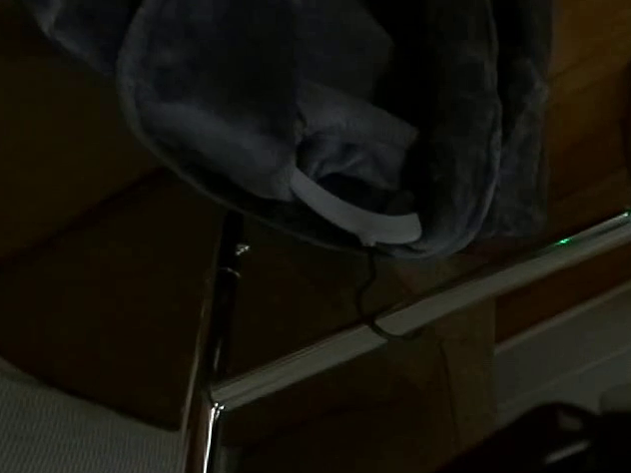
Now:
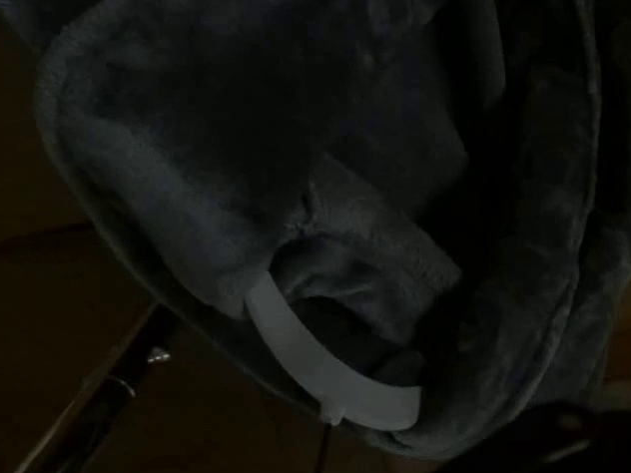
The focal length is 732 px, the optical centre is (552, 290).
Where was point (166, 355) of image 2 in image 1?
[246, 247]
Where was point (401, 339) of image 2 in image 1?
[393, 186]
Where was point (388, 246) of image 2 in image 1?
[361, 127]
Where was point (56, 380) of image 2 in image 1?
[147, 319]
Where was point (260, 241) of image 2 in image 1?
[286, 147]
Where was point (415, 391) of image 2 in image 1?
[414, 215]
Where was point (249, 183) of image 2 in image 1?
[264, 113]
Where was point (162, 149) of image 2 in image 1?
[207, 109]
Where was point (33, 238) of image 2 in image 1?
[87, 214]
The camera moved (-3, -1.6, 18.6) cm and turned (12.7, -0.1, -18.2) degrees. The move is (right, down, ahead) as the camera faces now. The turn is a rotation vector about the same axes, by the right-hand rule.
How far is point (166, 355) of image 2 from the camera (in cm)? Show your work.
In image 1: (246, 247)
Lens distortion: small
Corrected for the turn = (246, 247) rotated by (-12.7, 0.1, 18.2) degrees = (251, 314)
Shift in x = 251 - 166 = 85 px
Pixels from centre = 251 - 552 = -301 px
Depth = (focal length · move right - pixels from centre · move ahead) / shift = (732 · (-3) - (-301) · 18.6) / 85 = (-2196 - (-5598.6)) / 85 = 3402.6 / 85 = 40.0 cm
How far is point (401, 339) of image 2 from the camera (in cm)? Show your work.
In image 1: (393, 186)
Lens distortion: small
Corrected for the turn = (393, 186) rotated by (-12.7, 0.1, 18.2) degrees = (411, 303)
Shift in y = 303 - 339 = -36 px
Pixels from centre = 303 - 290 = 13 px
Depth = (focal length · move down - pixels from centre · move ahead) / shift = (732 · (-1.6) - 13 · 18.6) / (-36) = (-1171.2 - 241.8) / (-36) = -1413 / (-36) = 39.2 cm
